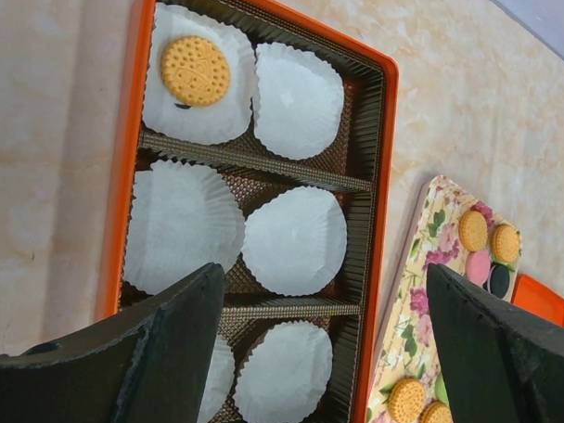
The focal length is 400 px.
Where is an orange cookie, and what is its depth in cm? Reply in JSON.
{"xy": [195, 70], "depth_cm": 28.2}
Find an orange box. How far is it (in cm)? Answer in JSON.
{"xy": [332, 40], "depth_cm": 31.1}
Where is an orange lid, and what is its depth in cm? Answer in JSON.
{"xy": [534, 297], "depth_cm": 60.6}
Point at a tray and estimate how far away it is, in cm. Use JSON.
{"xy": [353, 178], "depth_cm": 33.1}
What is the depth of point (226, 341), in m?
0.29
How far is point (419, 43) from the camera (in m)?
0.44
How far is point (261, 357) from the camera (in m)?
0.31
